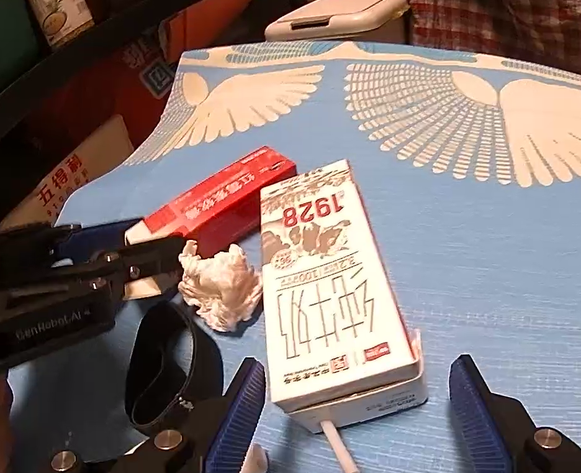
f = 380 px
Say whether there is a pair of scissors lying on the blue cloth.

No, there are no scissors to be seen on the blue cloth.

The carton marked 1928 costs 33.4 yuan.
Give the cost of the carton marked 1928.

The carton marked 1928 costs 33.4 yuan.

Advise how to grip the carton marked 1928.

Hold its sides gently, without squeezing.

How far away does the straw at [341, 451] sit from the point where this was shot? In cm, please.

11.2 cm from the camera.

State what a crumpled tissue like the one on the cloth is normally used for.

A tissue is normally used for wiping things or blowing one's nose.

